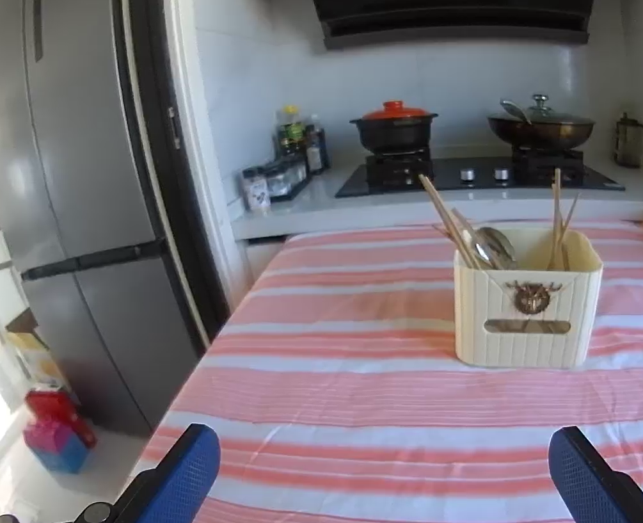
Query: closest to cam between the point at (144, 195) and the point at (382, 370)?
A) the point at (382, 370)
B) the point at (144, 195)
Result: A
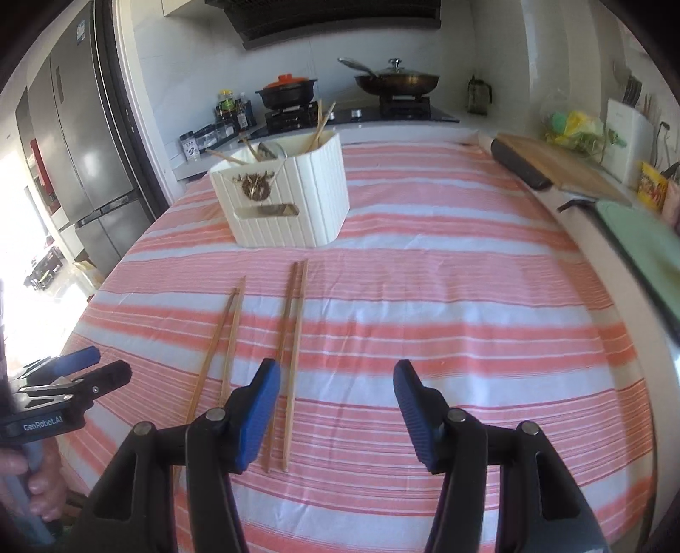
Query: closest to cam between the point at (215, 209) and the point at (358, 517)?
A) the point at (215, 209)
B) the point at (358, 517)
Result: B
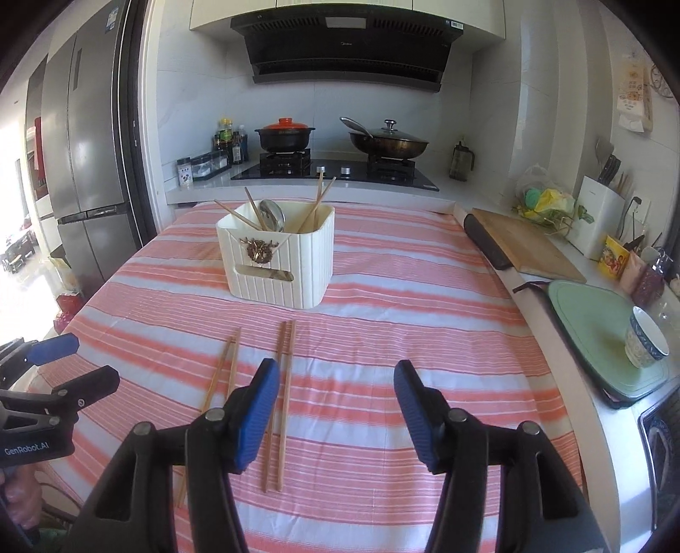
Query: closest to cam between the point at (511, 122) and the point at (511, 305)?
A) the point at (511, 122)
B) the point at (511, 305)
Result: B
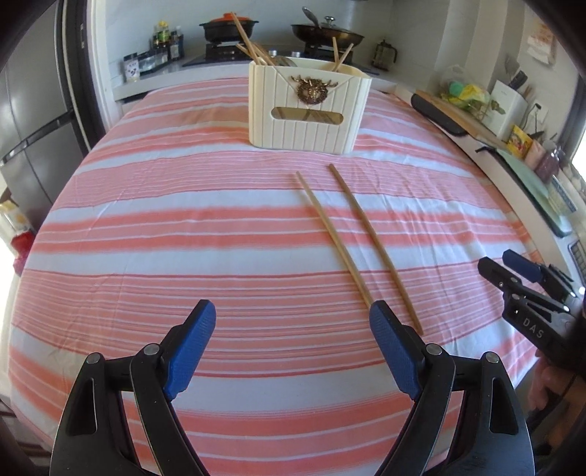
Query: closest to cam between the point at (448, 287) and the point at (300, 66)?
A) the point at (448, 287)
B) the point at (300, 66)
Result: A
